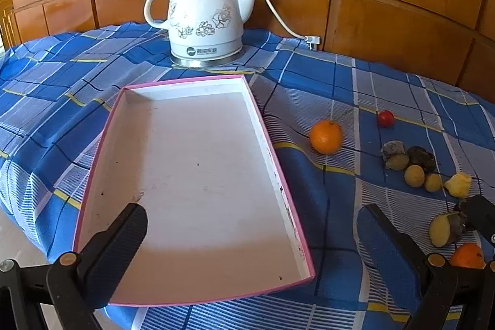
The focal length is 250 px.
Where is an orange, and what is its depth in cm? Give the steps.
Position in the image: (327, 132)
Endpoints: (326, 119), (326, 154)
Span in the image = 154 - 119 = 35 px
Actual span ~ 4.0 cm
Depth = focal length * actual span / span in the image = 250 * 4.0 / 35 = 28.6 cm
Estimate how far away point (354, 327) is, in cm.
14.0
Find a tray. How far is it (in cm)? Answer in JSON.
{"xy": [186, 149], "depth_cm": 28.3}
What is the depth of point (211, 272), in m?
0.177
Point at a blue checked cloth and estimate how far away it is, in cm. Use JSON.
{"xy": [345, 326], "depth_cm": 14.2}
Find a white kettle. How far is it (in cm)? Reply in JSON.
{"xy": [206, 16], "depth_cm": 39.7}
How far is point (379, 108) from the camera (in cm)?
37.9
